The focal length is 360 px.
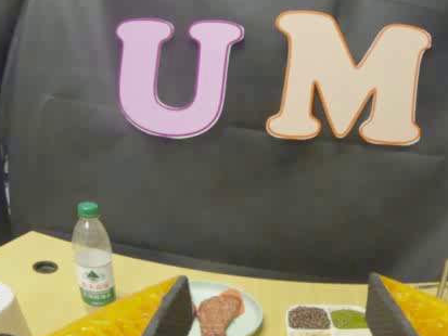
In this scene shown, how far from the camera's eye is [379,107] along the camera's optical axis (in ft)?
2.417

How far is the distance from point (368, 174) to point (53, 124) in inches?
32.05

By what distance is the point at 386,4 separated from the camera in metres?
0.686

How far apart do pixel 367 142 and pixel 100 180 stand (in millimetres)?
668

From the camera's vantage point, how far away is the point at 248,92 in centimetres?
78.3

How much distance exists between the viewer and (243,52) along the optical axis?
767mm

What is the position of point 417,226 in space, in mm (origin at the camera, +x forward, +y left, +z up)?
(769, -464, -176)

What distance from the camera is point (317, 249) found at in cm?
82.5

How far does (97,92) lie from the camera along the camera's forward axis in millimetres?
846

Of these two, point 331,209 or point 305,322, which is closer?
point 305,322

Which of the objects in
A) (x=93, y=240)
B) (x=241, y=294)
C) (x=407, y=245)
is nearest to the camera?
(x=93, y=240)

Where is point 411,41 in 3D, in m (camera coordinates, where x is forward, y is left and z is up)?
(0.691, -0.426, 0.336)

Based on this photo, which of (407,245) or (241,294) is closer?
(241,294)

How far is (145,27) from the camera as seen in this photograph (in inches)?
31.37

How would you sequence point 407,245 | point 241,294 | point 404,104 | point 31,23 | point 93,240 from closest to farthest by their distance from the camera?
1. point 93,240
2. point 241,294
3. point 404,104
4. point 407,245
5. point 31,23

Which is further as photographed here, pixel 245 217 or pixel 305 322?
pixel 245 217

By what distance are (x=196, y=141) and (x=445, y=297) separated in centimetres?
69.8

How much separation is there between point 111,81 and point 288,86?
0.437 m

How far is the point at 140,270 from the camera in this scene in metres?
0.768

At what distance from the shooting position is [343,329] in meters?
0.529

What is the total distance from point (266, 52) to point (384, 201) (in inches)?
19.11

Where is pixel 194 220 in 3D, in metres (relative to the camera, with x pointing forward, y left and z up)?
(0.868, 0.075, -0.148)

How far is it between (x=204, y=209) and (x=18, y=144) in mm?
577
